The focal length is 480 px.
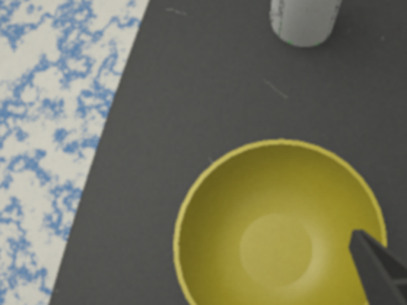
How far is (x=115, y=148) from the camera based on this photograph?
1.247ft

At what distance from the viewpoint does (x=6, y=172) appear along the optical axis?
124.4 cm

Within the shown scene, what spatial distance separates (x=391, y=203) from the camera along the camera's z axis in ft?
1.15

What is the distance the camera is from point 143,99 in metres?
0.39

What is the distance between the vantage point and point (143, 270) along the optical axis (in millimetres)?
353

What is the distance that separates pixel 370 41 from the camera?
388 mm

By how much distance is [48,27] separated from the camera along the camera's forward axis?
135.5 cm

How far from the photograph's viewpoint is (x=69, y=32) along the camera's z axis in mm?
1342
